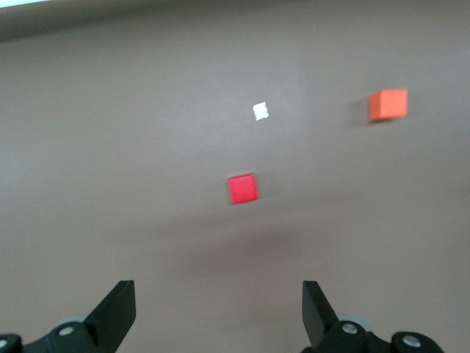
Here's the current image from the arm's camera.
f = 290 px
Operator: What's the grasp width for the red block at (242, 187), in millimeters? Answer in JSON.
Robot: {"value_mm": 53}
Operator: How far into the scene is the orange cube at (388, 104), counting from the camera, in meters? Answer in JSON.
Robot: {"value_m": 0.534}
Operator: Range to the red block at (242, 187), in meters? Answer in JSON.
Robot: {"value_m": 0.545}
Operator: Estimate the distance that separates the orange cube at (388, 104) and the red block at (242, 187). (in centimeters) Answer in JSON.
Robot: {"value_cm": 31.8}
